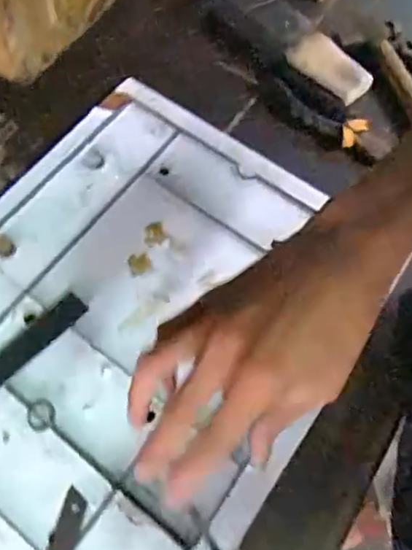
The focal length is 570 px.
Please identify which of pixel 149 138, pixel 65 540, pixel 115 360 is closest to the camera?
pixel 65 540

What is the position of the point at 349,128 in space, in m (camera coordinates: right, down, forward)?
(0.149, -0.153, 0.595)

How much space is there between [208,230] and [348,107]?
222 mm

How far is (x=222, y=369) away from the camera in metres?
0.29

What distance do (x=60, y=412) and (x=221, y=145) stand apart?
28.9cm

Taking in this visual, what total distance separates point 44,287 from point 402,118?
40.5 centimetres

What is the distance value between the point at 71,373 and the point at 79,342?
0.03 m

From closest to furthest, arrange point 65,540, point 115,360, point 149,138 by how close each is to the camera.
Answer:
point 65,540 < point 115,360 < point 149,138

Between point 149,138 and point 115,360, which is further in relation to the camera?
point 149,138

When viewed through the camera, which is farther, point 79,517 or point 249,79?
point 249,79

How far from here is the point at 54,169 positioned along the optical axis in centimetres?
53.5

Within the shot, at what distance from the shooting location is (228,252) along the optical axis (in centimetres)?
51.6

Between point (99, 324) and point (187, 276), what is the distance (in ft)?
0.28

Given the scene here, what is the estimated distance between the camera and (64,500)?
1.412 feet

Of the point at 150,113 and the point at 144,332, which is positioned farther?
the point at 150,113

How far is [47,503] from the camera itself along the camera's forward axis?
1.405ft

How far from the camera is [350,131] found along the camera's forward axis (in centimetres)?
59.4

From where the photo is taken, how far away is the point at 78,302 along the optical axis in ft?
1.59

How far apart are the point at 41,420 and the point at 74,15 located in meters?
0.31

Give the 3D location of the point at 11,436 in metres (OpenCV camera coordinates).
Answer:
(-0.150, 0.123, 0.443)

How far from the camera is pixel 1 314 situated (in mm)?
481

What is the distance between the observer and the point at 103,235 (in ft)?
1.69

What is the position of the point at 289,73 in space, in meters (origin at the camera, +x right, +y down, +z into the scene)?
(0.092, -0.221, 0.612)
